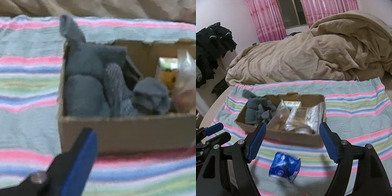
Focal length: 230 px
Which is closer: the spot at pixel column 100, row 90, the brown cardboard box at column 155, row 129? The brown cardboard box at column 155, row 129
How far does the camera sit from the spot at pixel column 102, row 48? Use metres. Approx. 0.249 meters
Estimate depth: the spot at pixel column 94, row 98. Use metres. Approx. 0.238 meters
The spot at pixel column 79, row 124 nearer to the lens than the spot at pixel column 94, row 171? Yes
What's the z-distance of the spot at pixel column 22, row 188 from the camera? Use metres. Approx. 0.080 meters
